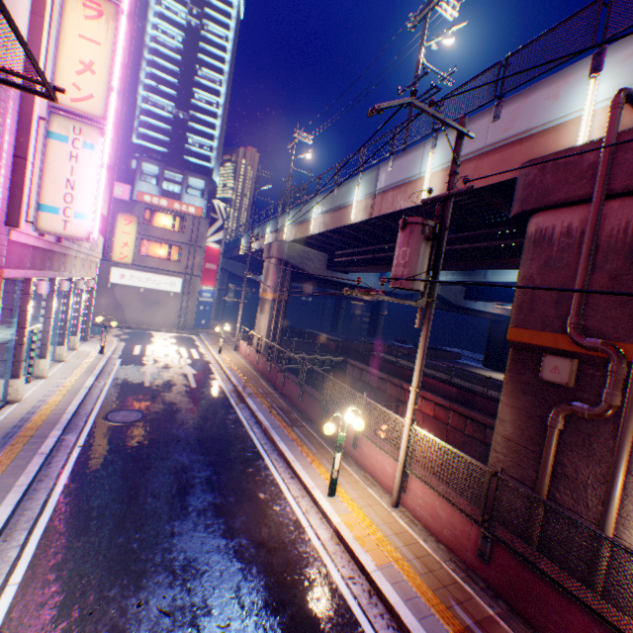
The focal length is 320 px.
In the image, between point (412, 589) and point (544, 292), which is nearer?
point (412, 589)

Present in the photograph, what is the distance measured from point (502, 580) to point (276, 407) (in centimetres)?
984

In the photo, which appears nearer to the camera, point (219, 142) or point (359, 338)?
point (359, 338)

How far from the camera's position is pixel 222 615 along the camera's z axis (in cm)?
502

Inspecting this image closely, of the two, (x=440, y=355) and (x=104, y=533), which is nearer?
(x=104, y=533)

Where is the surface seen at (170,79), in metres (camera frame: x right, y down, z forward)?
(-24.82, -40.30, 53.84)

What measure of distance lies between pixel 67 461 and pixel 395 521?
28.0ft

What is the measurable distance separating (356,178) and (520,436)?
13964mm

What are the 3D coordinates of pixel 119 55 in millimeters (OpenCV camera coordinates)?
(-5893, -7784, 9453)

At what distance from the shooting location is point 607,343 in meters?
5.95

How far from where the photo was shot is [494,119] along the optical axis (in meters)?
9.74

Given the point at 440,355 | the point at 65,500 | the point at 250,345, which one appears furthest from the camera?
the point at 440,355

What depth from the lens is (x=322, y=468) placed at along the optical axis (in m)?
9.61

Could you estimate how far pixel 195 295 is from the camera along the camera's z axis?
33156 mm

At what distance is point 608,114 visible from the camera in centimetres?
634

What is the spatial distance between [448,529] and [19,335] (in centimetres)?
1390

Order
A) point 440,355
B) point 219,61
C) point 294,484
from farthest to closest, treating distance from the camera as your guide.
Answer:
1. point 219,61
2. point 440,355
3. point 294,484

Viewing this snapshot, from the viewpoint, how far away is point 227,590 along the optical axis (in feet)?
17.9

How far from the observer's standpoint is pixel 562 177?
712cm

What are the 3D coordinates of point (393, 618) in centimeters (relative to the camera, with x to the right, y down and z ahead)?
(131, 515, 540)

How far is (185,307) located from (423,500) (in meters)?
30.4

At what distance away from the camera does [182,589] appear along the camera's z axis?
17.5ft

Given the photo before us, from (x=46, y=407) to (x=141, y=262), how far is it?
23.1 m
